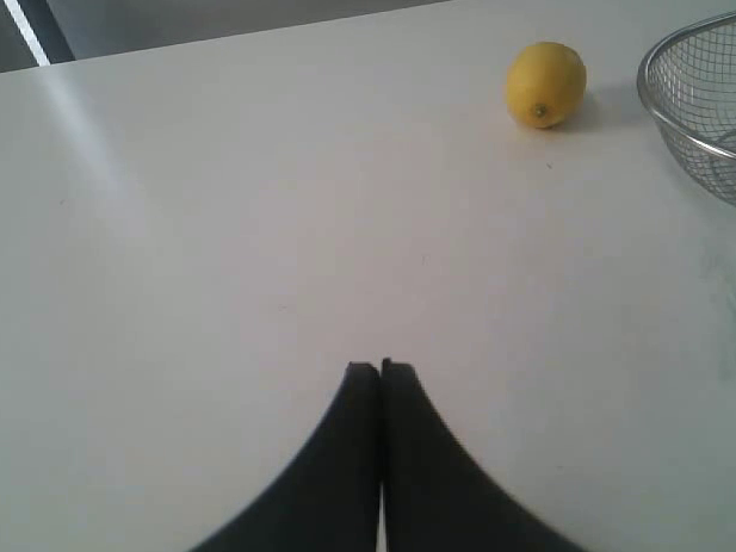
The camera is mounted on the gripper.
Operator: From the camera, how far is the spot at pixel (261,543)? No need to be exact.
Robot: Around 6 centimetres.
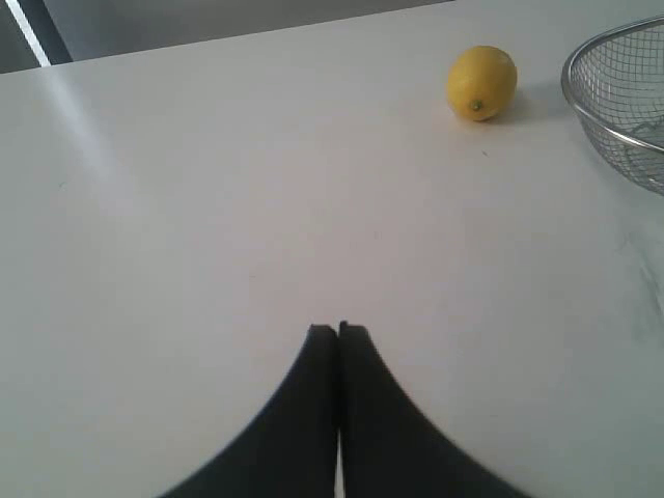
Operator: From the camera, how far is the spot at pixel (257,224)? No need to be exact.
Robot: Around 37 centimetres.
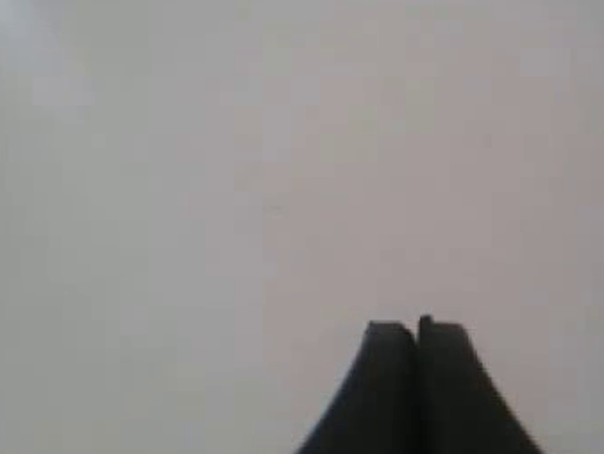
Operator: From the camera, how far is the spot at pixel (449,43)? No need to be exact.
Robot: Around 38 centimetres.
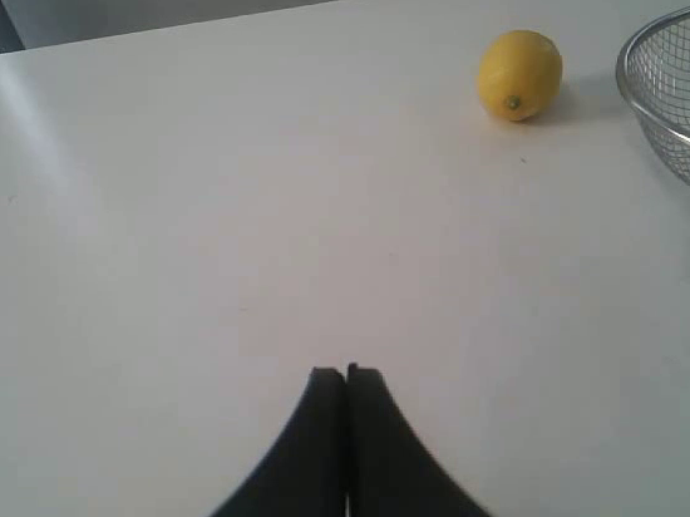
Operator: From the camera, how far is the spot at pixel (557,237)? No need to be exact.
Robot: Around 34 centimetres.
